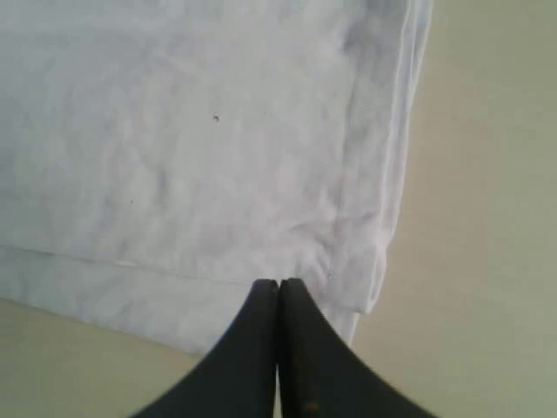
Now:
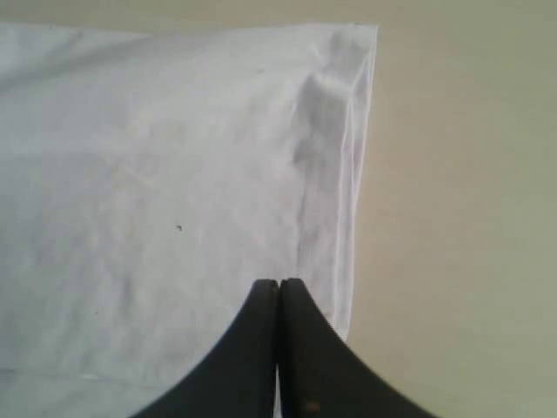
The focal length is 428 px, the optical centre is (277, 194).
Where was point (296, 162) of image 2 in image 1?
[347, 49]
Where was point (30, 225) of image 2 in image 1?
[59, 109]
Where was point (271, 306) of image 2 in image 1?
on the gripper
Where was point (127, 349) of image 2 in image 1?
[163, 239]
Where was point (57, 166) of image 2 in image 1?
[84, 46]
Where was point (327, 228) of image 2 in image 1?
[378, 124]
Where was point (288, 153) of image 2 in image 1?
[339, 38]
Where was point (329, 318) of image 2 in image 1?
[374, 218]
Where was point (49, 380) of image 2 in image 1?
[86, 265]
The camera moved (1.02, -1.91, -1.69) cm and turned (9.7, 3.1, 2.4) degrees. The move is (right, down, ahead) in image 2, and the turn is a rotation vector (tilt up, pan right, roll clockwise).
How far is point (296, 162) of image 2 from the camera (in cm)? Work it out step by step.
Same point in image 1: (347, 49)
Lens distortion: small
With the camera's turn undone = (347, 49) rotated by (-9.7, -3.1, -2.4) degrees = (317, 125)
Parallax in y = 125 − 162 = -37 px
Pixels from centre = 125 − 194 = -69 px
Depth = (focal length × move down − pixels from centre × move ahead) / parallax = (428 × (-1.91) − (-69) × (-1.69)) / (-37) = (-817.48 − 116.61) / (-37) = -934.09 / (-37) = 25.2 cm
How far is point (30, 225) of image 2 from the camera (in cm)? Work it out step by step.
Same point in image 1: (59, 109)
Lens distortion: small
With the camera's turn undone = (59, 109) rotated by (-9.7, -3.1, -2.4) degrees = (31, 191)
Parallax in y = 191 − 225 = -34 px
Pixels from centre = 191 − 194 = -3 px
Depth = (focal length × move down − pixels from centre × move ahead) / parallax = (428 × (-1.91) − (-3) × (-1.69)) / (-34) = (-817.48 − 5.07) / (-34) = -822.55 / (-34) = 24.2 cm
